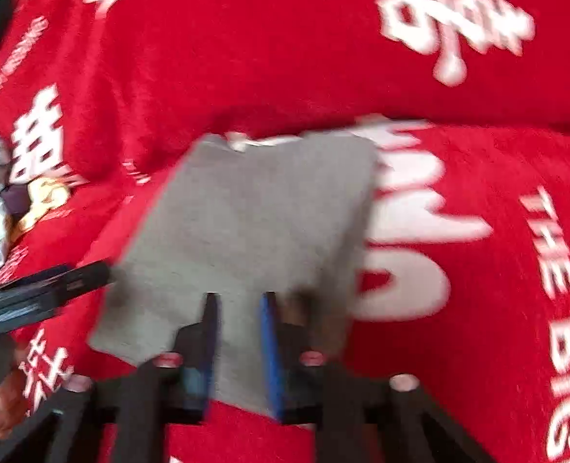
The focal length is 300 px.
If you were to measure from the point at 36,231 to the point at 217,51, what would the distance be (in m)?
0.661

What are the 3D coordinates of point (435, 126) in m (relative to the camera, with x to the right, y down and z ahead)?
(0.188, -0.123, 0.316)

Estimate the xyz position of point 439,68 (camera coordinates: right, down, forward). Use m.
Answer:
(0.173, -0.170, 0.256)

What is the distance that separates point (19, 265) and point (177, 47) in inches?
23.61

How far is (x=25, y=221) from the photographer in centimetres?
61.5

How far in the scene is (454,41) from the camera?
9.11 inches

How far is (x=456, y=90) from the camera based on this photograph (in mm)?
266

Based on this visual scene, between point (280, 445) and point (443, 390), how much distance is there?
10.2 cm

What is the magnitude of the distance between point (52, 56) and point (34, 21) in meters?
0.105

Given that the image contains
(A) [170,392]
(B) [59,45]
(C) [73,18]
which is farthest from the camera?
(B) [59,45]

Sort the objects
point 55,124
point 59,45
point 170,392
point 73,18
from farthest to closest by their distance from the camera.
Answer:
point 55,124
point 59,45
point 73,18
point 170,392

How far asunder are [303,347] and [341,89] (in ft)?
0.966

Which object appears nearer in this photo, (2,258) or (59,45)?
(59,45)

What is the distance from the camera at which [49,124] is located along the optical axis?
20.01 inches

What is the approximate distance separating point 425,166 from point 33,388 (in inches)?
21.22

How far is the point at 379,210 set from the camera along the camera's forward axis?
0.832 ft

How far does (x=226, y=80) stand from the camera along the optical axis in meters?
0.332

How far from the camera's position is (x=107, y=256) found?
1.210 ft

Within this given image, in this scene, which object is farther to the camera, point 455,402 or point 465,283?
point 465,283

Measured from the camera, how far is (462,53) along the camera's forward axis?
23.6 centimetres

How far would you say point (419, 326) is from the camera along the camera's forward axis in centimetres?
17.2

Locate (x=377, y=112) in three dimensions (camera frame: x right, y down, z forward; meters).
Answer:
(0.116, -0.141, 0.331)

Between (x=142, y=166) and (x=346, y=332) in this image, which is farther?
(x=142, y=166)
